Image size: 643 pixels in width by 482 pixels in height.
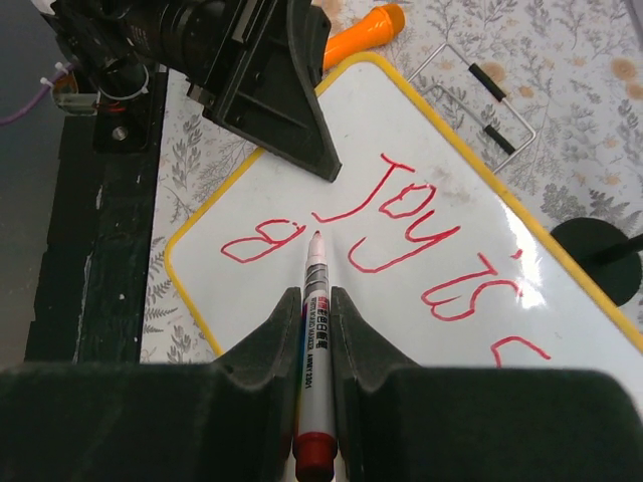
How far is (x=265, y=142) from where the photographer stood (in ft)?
0.820

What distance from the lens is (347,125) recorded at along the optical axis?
0.244 meters

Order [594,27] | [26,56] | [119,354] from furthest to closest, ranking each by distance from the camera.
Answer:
[594,27] > [26,56] > [119,354]

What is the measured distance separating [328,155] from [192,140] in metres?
0.334

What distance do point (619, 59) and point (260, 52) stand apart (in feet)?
2.020

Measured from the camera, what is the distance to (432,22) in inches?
23.29

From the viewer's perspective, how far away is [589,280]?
195 mm

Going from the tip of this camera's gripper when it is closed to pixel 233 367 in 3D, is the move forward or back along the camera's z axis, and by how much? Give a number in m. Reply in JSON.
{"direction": "back", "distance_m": 0.073}

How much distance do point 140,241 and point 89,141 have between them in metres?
0.159

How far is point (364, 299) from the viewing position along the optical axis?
236 millimetres

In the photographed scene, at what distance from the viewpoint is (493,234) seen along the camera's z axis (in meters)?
0.212

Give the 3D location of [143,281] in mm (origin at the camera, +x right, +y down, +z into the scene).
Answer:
(-207, 42, 455)

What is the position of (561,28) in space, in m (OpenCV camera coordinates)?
(0.367, -0.333, 0.599)

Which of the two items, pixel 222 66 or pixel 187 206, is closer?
pixel 222 66

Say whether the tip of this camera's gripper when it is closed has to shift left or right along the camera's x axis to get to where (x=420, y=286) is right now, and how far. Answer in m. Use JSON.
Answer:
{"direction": "right", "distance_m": 0.058}

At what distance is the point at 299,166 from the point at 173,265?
122 mm

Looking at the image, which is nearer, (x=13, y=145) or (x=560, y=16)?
(x=13, y=145)

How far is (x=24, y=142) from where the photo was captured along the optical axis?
1.652 ft

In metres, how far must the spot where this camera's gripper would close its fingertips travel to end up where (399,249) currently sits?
0.095

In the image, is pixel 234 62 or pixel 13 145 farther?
pixel 13 145

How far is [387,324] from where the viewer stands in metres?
0.230

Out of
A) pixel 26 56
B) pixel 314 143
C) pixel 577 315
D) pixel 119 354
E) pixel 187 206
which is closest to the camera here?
pixel 577 315

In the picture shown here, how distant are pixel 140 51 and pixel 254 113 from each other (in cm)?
12.9

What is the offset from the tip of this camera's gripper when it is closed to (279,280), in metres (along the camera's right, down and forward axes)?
(-0.026, 0.004, 0.108)

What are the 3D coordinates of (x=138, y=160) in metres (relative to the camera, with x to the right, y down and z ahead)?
(-0.235, -0.109, 0.502)

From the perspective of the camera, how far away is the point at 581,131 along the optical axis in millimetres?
542
